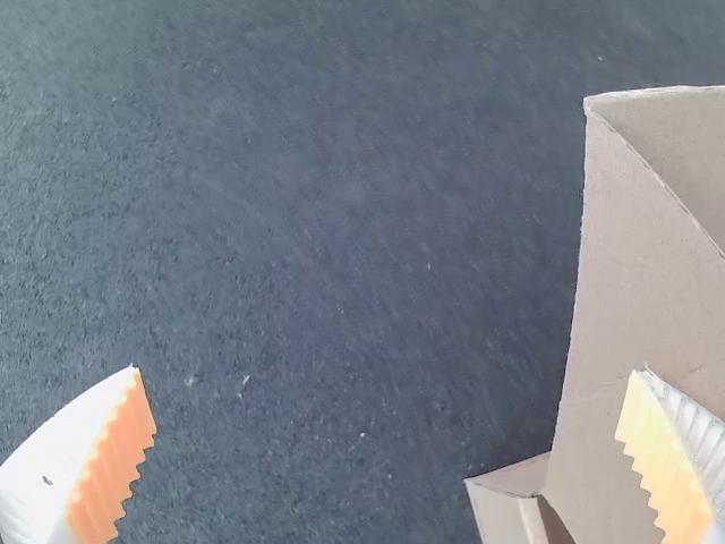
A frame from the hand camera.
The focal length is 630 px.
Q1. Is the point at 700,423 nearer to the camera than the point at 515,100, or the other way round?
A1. point at 700,423

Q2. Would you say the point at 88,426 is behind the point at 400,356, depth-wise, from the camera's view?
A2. no

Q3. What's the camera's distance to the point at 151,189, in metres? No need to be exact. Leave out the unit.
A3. 0.28

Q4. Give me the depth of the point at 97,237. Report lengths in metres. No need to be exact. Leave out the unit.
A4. 0.27

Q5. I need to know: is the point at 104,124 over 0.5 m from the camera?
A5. no

